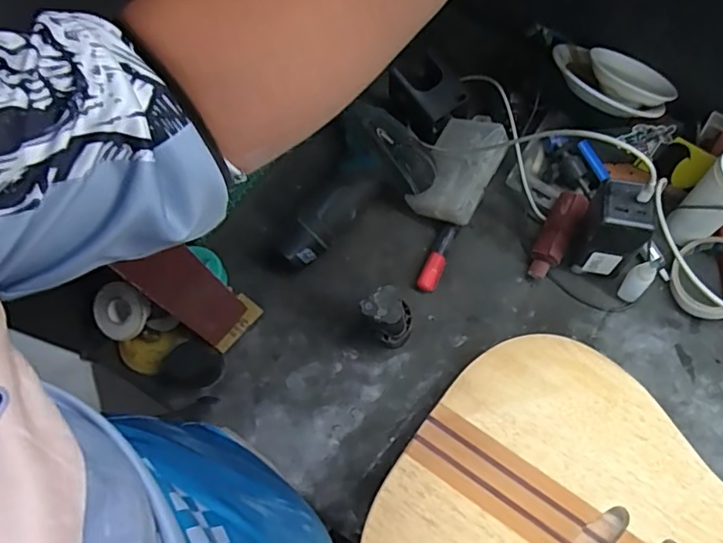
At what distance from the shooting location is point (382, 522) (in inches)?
18.65

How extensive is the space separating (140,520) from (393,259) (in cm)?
40.8

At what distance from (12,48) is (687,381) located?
585 millimetres

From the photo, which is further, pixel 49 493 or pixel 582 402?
pixel 582 402

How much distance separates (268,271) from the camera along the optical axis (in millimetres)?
617

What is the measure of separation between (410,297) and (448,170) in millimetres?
150

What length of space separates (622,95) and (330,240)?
1.143 feet

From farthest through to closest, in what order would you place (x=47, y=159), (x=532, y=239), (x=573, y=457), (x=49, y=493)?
(x=532, y=239)
(x=573, y=457)
(x=47, y=159)
(x=49, y=493)

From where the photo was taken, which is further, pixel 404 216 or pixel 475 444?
pixel 404 216

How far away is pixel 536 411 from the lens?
49.4cm

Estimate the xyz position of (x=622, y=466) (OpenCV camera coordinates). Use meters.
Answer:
(0.240, 0.180, 0.458)

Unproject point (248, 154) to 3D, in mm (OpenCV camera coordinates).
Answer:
(-59, -65, 324)

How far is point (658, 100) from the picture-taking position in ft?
1.74

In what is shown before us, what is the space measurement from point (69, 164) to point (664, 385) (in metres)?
0.54

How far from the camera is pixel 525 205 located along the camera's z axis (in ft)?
1.99

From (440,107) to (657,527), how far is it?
48.1cm

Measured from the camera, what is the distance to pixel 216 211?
32.1 cm

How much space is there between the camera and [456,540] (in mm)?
458

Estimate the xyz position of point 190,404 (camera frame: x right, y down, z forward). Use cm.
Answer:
(-16.1, 13.1, 57.2)

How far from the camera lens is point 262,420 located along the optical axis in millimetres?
567

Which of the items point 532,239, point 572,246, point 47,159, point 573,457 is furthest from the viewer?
point 532,239

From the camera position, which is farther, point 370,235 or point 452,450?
point 370,235

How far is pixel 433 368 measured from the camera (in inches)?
22.12
